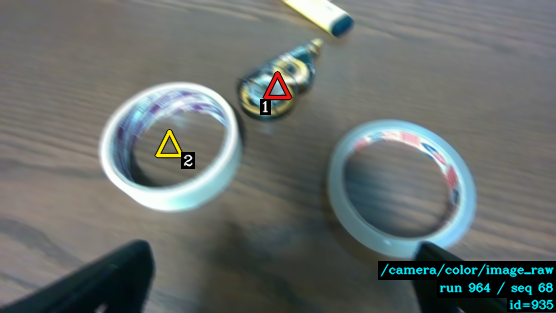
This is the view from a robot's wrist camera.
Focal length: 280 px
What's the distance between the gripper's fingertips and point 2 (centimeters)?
~14.9 cm
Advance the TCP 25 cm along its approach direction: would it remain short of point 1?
no
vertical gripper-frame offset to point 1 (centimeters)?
2.5 cm up
